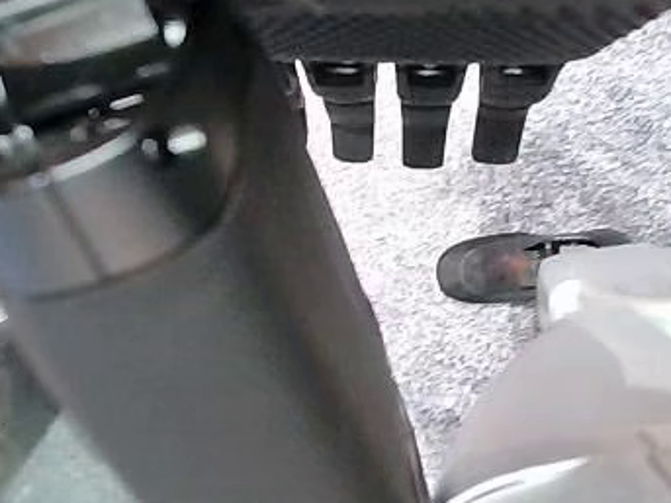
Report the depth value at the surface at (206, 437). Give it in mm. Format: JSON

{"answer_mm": 80}

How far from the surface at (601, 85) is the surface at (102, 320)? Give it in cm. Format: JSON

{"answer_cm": 60.8}

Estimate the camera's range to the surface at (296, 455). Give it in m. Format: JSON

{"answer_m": 0.088}

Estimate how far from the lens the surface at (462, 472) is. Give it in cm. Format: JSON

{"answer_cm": 14.6}

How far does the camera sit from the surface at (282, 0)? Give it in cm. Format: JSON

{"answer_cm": 6.0}

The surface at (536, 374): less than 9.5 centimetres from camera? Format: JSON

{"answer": false}

